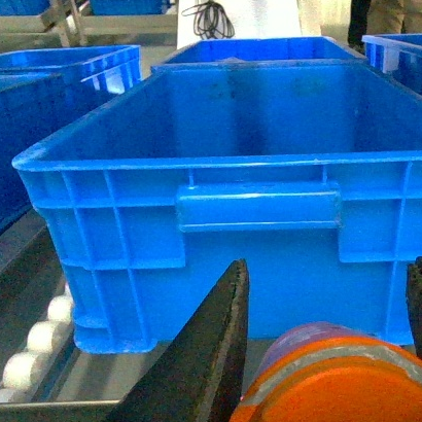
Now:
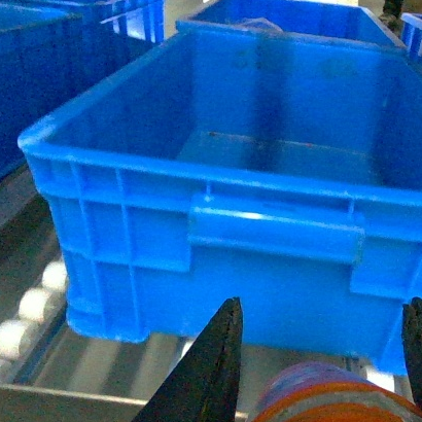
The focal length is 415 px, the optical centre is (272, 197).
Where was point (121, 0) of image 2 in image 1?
[99, 59]
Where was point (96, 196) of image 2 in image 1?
[89, 203]
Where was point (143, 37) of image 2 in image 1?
[123, 91]
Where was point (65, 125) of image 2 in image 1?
[54, 148]
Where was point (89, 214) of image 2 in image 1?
[84, 223]
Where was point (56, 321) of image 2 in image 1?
[64, 351]
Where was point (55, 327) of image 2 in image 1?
[63, 357]
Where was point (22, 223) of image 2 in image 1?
[23, 266]
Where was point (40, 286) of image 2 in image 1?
[46, 320]
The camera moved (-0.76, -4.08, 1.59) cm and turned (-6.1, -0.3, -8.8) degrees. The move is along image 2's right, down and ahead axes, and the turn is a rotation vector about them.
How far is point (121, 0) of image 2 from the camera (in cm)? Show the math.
Same point in image 1: (99, 59)
Lens distortion: small
Without the rotation = (99, 59) rotated by (6.1, 0.3, 8.8) degrees = (121, -18)
Shift in y = -18 - 0 = -18 px
Pixels from centre = -18 - 197 = -215 px
Depth = (focal length · move down - pixels from centre · move ahead) / shift = (415 · (-4.08) - (-215) · 1.59) / (-18) = (-1693.2 - (-341.85)) / (-18) = -1351.35 / (-18) = 75.1 cm
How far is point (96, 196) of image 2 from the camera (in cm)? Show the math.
Same point in image 1: (89, 203)
Lens distortion: small
Without the rotation = (89, 203) rotated by (6.1, 0.3, 8.8) degrees = (95, 131)
Shift in y = 131 - 196 = -65 px
Pixels from centre = 131 - 197 = -66 px
Depth = (focal length · move down - pixels from centre · move ahead) / shift = (415 · (-4.08) - (-66) · 1.59) / (-65) = (-1693.2 - (-104.94)) / (-65) = -1588.26 / (-65) = 24.4 cm
